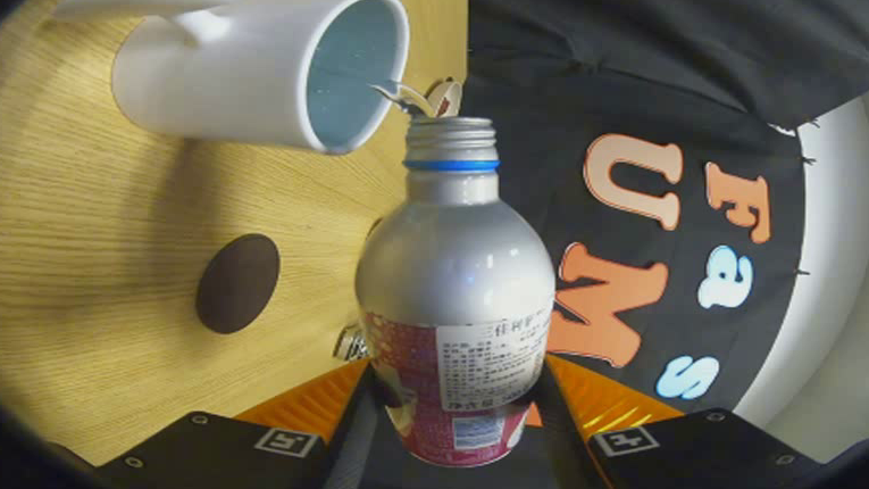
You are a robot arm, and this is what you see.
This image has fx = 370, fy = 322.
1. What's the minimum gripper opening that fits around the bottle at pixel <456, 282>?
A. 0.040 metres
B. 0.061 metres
B. 0.061 metres
